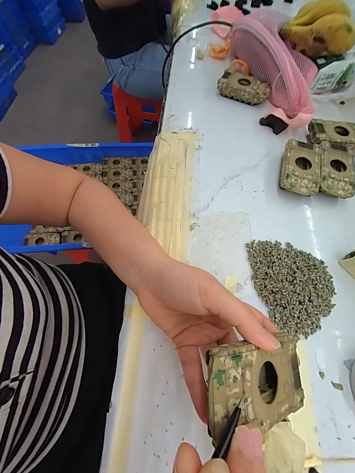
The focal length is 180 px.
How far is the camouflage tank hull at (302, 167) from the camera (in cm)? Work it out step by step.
Edge pixels: (299, 141), (299, 194)
Physical span ≈ 8.3 cm
Span in the image = 194 - 141 = 53 px
Distance from the camera = focal length × physical span / span in the image = 180 × 8.3 / 53 = 28.2 cm
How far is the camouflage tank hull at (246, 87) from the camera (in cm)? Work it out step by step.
Edge pixels: (218, 80), (268, 96)
Physical span ≈ 10.3 cm
Span in the image = √((268 - 218)² + (96 - 80)²) = 52 px
Distance from the camera = focal length × physical span / span in the image = 180 × 10.3 / 52 = 35.7 cm
